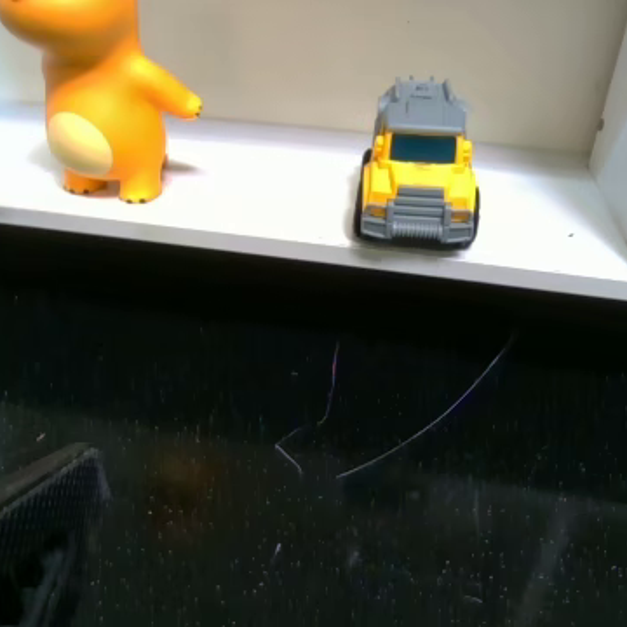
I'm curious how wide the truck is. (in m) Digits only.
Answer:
0.054
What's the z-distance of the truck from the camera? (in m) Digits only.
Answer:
0.274
